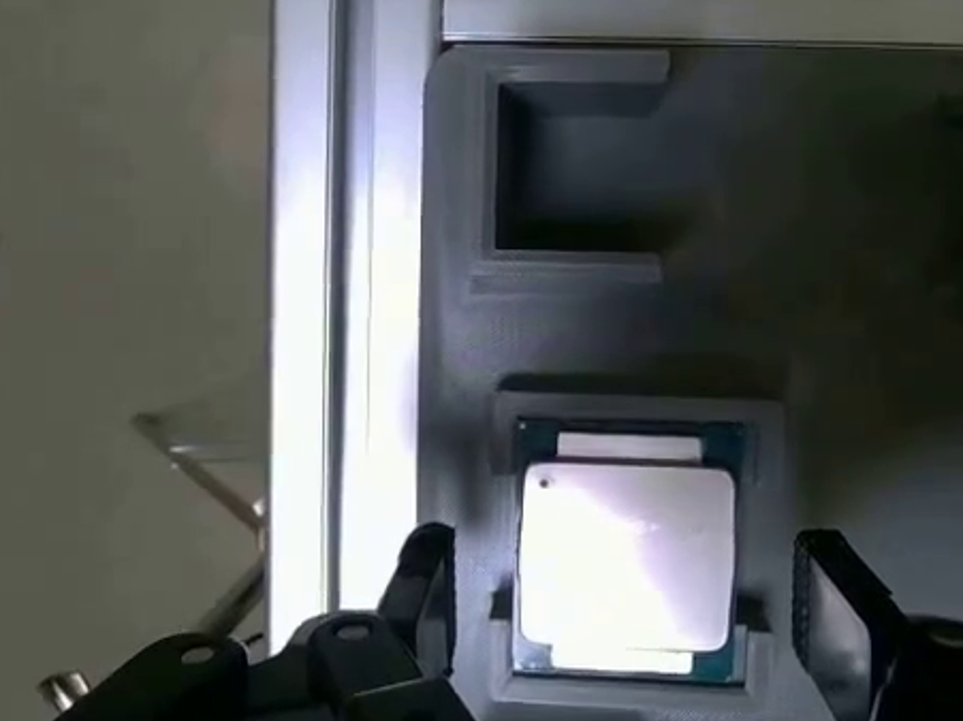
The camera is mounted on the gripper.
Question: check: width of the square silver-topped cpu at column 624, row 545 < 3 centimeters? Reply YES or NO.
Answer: NO

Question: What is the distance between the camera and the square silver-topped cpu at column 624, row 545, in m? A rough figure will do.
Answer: 0.16

